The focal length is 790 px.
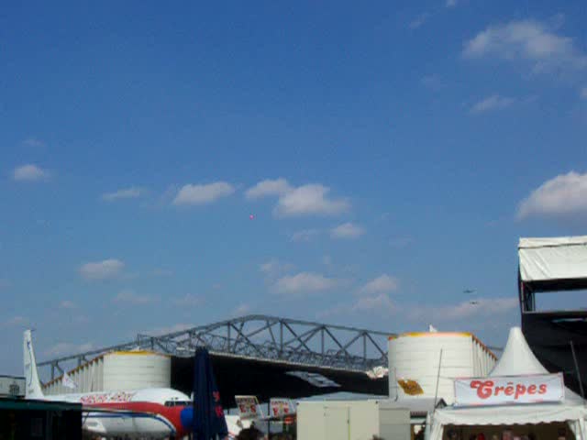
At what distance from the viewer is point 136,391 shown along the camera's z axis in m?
43.1

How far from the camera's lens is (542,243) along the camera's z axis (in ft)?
165

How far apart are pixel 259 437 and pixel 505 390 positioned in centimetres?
1255

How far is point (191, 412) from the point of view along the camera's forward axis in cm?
3900

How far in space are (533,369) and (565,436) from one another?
8.00 meters

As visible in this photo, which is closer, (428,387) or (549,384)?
(549,384)

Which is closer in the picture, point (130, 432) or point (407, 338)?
point (130, 432)

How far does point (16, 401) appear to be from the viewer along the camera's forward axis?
784 inches

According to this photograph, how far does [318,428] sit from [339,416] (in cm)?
72

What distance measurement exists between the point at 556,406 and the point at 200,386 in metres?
9.95

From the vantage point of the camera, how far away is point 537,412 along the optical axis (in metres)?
22.2

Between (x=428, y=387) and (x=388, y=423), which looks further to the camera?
(x=428, y=387)

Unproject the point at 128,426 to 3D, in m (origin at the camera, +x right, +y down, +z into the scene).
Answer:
(-8.37, 10.51, 40.41)

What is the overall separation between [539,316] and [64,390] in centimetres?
4860

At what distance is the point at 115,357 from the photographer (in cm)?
6656

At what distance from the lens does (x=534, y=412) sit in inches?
875

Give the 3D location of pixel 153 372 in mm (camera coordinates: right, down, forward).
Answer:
(-11811, 12895, 67125)

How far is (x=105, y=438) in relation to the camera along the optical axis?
44.8 metres

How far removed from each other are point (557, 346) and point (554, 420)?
105 ft

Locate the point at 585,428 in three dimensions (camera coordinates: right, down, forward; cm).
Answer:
(790, 564, 2148)

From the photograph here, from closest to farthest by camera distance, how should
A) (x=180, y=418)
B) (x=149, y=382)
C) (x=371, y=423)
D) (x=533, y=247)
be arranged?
(x=371, y=423), (x=180, y=418), (x=533, y=247), (x=149, y=382)

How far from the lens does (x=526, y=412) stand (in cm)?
2230

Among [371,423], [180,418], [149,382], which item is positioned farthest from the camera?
[149,382]
